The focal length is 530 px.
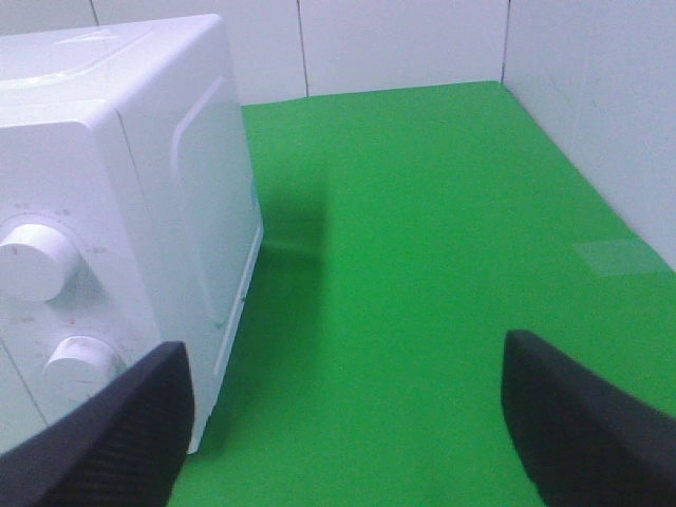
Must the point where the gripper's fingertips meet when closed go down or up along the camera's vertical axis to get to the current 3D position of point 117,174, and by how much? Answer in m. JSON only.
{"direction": "up", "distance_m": 0.061}

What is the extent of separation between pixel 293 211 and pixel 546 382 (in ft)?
1.707

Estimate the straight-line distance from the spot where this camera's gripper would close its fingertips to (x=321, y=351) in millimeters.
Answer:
316

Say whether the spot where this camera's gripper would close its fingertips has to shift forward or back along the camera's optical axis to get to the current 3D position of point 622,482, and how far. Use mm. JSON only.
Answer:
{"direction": "back", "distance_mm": 41}

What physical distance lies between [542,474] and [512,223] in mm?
475

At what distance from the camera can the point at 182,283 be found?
0.343 metres

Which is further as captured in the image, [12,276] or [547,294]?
[547,294]

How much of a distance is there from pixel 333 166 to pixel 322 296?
10.41 inches

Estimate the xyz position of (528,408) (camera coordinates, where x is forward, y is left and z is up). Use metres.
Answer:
(0.109, -0.039, -0.036)

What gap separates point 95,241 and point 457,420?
256 mm

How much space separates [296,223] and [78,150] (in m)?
0.349

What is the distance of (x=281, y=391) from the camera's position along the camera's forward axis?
1.316 feet

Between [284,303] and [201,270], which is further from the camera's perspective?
[284,303]

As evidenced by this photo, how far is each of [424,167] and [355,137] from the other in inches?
5.59

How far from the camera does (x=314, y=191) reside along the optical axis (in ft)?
2.126

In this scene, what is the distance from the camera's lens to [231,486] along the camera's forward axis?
0.340 m

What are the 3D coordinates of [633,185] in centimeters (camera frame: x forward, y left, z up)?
(52.8, -29.1, 4.9)

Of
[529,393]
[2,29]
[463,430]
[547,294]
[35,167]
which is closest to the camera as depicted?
[529,393]

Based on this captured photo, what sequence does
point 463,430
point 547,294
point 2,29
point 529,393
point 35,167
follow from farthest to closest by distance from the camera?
point 2,29
point 547,294
point 463,430
point 35,167
point 529,393

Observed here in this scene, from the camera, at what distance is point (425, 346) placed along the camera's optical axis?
16.52 inches

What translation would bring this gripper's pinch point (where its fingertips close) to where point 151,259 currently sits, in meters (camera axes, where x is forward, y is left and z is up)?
(0.180, 0.106, 0.017)

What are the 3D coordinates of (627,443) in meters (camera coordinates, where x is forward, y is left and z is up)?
(0.078, -0.042, -0.031)

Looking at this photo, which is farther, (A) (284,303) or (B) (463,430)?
(A) (284,303)

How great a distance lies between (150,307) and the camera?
0.297 m

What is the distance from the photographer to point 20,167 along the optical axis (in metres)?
0.254

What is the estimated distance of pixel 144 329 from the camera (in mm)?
303

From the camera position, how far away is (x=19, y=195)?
261 millimetres
